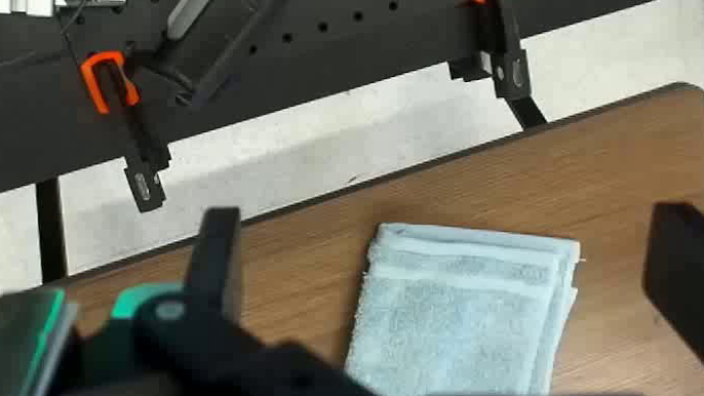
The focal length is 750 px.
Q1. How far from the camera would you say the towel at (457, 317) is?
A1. The range from the camera to the towel at (457, 317) is 61.3 cm.

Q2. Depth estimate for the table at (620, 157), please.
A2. The depth of the table at (620, 157) is 60.6 cm.

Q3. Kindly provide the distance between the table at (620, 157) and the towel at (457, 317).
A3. A string stretched from the table at (620, 157) to the towel at (457, 317) would measure 18.2 cm.

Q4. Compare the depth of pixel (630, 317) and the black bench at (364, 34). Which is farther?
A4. Of pixel (630, 317) and the black bench at (364, 34), the camera is farther from pixel (630, 317).

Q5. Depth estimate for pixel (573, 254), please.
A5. From the viewpoint of this photo, pixel (573, 254) is 61.8 cm away.

